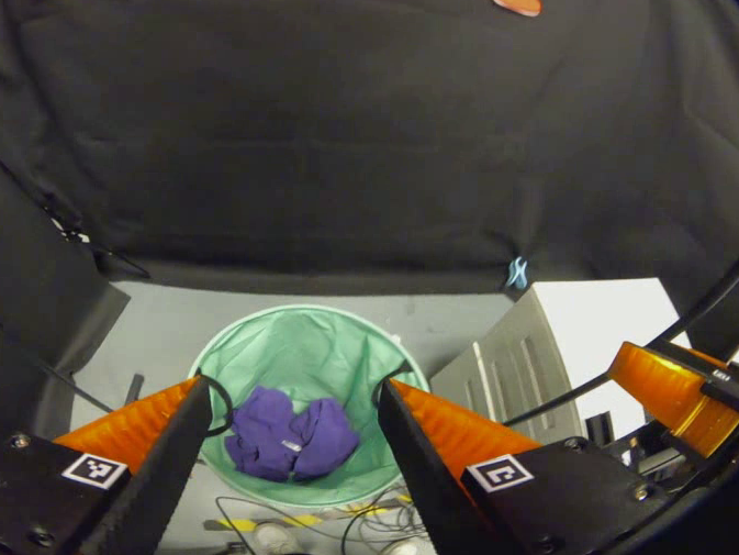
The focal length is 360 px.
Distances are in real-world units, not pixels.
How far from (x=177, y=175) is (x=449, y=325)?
990mm

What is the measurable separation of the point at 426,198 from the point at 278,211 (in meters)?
0.37

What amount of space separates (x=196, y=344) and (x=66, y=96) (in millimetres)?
789

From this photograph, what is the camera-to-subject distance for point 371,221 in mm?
895

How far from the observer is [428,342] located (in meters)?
1.13

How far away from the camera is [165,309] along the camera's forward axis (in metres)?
0.91

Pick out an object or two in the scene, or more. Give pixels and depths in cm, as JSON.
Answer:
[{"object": "white cabinet", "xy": [533, 361], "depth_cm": 54.6}, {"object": "pale floor", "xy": [159, 335], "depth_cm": 84.8}, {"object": "mint-green laundry hamper", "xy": [313, 347], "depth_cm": 65.1}]

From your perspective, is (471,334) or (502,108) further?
(471,334)

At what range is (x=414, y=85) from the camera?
1.923 feet

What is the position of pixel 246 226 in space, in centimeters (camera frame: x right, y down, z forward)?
(-30.9, -14.3, 83.7)

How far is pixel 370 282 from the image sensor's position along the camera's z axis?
112.9cm

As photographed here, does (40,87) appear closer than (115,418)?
No

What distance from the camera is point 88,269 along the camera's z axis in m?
0.72

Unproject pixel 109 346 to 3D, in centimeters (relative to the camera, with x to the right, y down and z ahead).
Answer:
(-70.4, 24.7, 76.5)

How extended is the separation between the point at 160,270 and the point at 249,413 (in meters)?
0.58

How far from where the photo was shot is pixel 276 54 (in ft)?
1.60

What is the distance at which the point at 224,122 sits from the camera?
582 mm

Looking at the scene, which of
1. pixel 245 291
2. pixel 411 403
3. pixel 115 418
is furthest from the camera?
pixel 245 291
